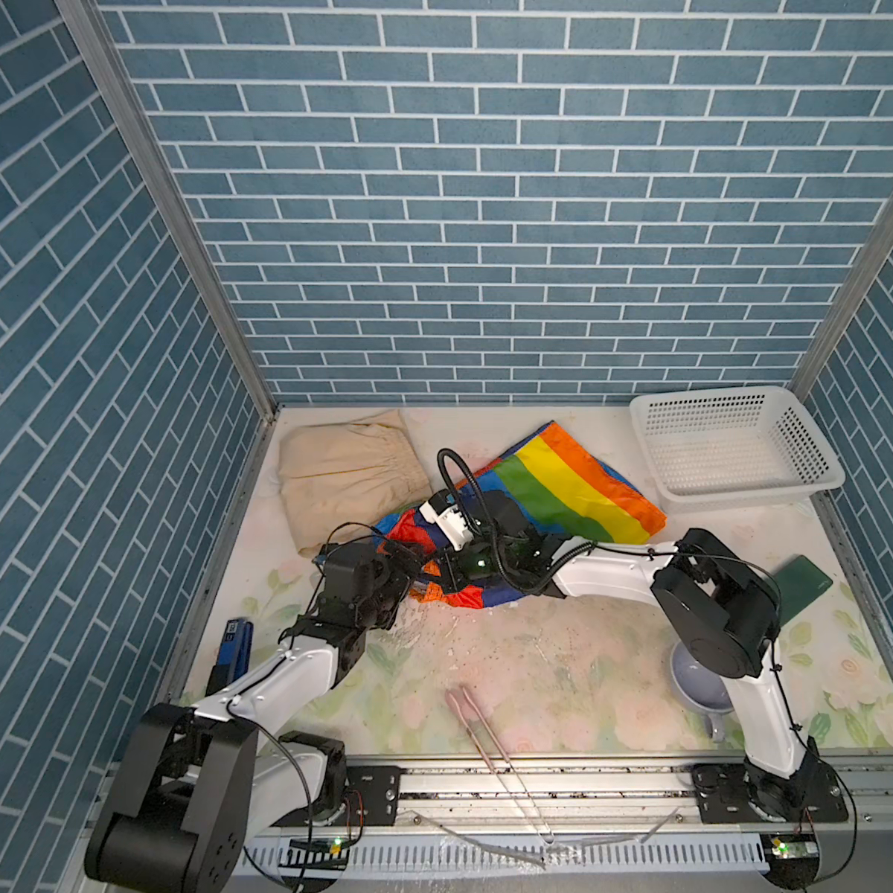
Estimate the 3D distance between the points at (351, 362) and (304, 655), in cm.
74.4
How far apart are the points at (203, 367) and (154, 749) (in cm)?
77.5
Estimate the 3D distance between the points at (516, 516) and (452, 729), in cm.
34.3
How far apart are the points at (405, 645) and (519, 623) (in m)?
0.191
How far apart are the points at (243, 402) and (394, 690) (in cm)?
71.5
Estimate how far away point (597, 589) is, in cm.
66.8
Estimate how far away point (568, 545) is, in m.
0.710
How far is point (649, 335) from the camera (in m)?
1.138
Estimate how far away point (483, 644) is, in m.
0.892
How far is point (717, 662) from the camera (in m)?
0.548
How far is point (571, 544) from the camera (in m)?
0.706
